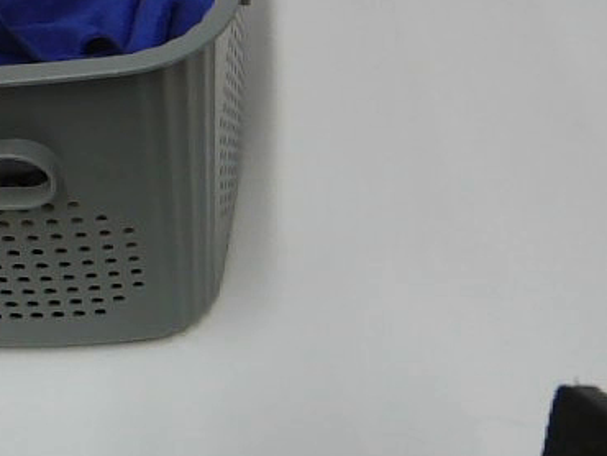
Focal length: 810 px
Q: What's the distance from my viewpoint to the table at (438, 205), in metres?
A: It's roughly 0.494 metres from the lens.
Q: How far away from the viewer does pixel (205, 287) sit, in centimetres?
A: 41.1 centimetres.
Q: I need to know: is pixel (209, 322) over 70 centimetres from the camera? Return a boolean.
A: False
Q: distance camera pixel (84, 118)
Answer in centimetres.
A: It's about 28.5 centimetres away.
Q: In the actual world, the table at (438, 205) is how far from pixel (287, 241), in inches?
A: I'd say 3.7 inches.
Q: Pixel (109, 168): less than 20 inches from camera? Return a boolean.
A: True
